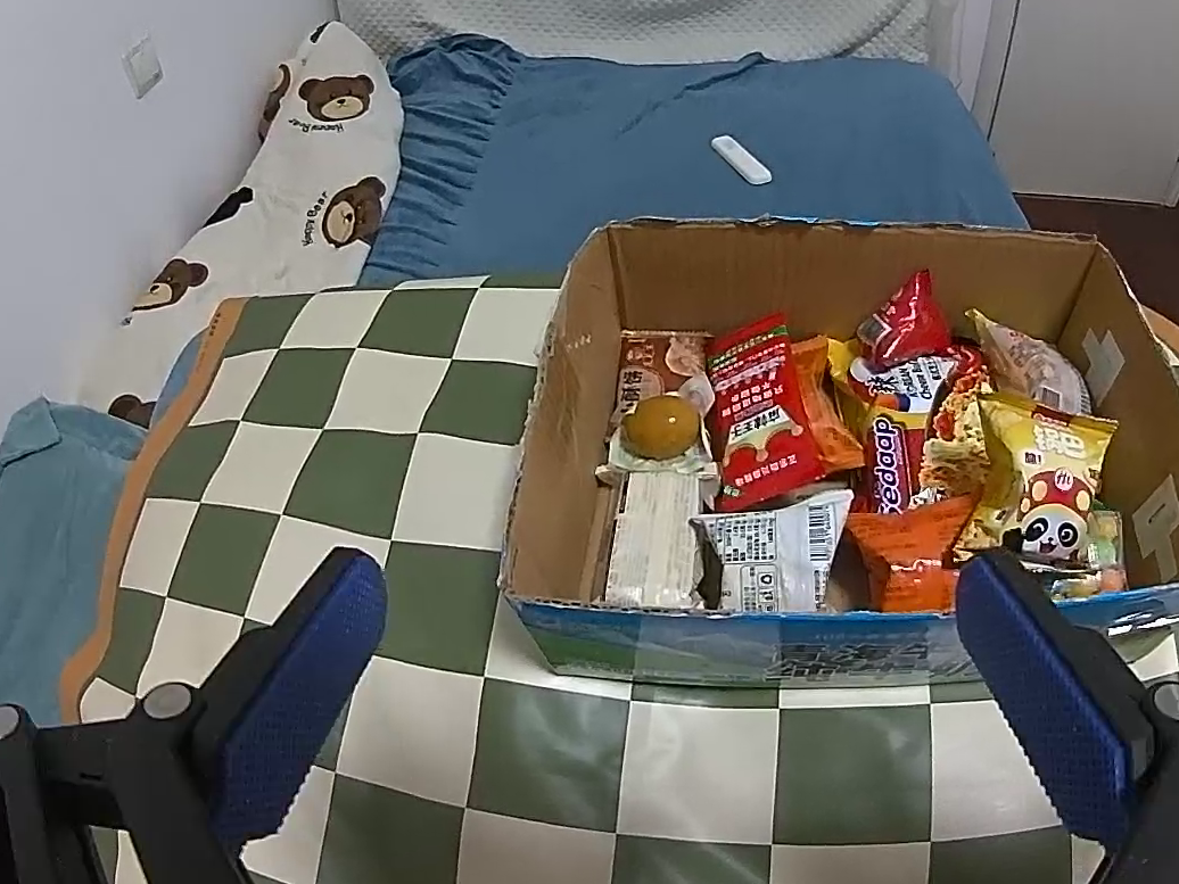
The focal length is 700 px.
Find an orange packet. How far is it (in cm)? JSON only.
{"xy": [908, 555], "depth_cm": 31.8}
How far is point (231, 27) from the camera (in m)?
1.10
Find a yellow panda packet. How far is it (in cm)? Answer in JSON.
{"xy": [1045, 487], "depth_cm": 29.5}
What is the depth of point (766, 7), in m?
1.50
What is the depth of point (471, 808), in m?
0.29
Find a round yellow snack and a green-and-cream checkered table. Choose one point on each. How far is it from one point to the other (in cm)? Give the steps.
Round yellow snack: pixel (660, 427), depth ≈ 41.0 cm
Green-and-cream checkered table: pixel (390, 442), depth ≈ 43.7 cm
Difference in the image plane ≈ 17.9 cm
Depth difference = 43.7 − 41.0 = 2.7 cm
Straight-line distance = √(difference in the image plane² + depth difference²) = √(17.9² + 2.7²) = 18.1 cm
